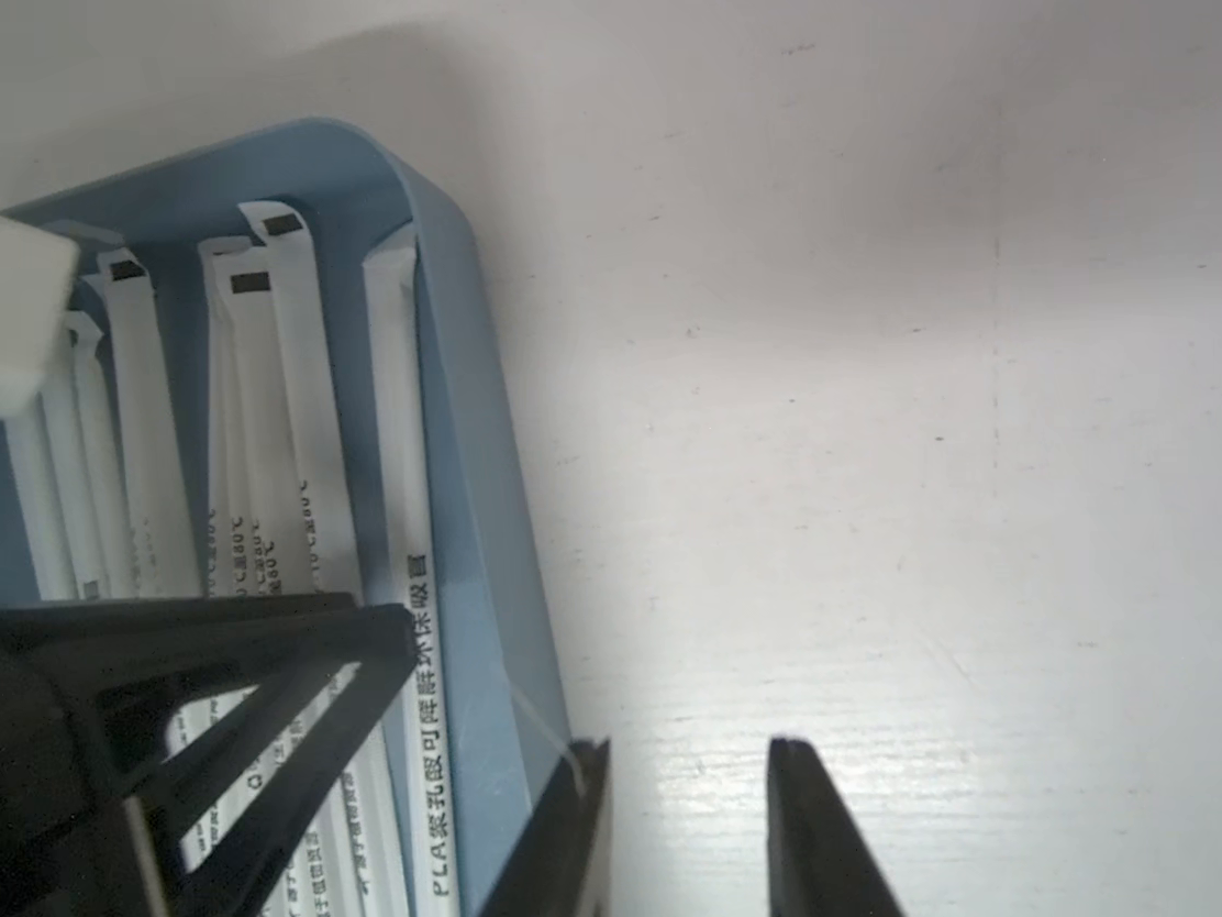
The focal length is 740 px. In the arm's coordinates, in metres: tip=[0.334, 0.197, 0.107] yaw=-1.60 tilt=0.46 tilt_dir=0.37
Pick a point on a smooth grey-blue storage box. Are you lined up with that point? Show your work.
Smooth grey-blue storage box: at (297, 165)
Spot straight below the gripper: (742, 557)
Gap right in the image ≈ -0.119 m
Gap up in the image ≈ 0.096 m
Image right, in the arm's axes = (cos(yaw), sin(yaw)) = (cos(-1.60), sin(-1.60)) = (-0.029, -1.000)
Image up, in the arm's axes = (-sin(yaw), cos(yaw)) = (1.000, -0.029)
Move = gap right × image right + gap up × image up = -0.119 × (-0.029, -1.000) + 0.096 × (1.000, -0.029) = (0.099, 0.116) m
New position = tip + move = (0.334, 0.197) + (0.099, 0.116) = (0.433, 0.313) m
Distance to move = √(0.099² + 0.116²) = 0.153 m
Lined up (within 0.02 m)? 0.153 ≥ 0.02, so no
